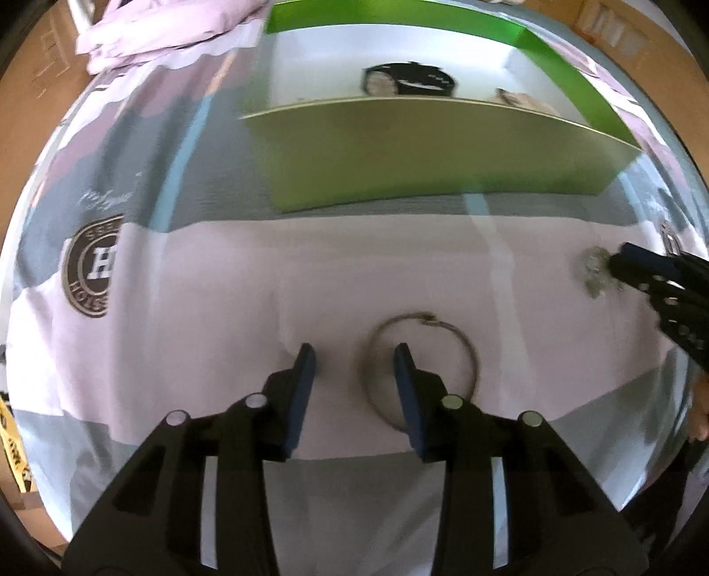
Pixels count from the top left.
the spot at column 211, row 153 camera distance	164 mm
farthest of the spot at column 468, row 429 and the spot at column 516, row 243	the spot at column 516, row 243
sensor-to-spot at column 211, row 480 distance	97 mm
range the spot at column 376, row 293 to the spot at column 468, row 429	85 mm
